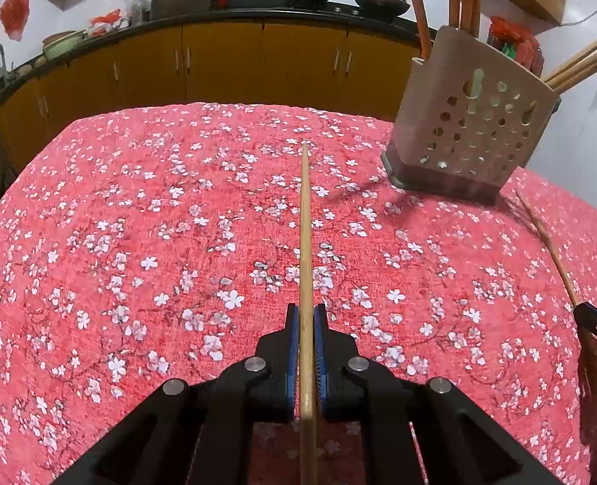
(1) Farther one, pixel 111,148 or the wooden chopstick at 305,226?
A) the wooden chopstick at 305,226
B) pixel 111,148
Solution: B)
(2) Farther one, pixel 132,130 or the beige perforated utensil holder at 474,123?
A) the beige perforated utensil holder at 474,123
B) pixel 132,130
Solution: B)
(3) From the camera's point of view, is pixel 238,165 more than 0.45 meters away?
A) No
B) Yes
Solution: A)
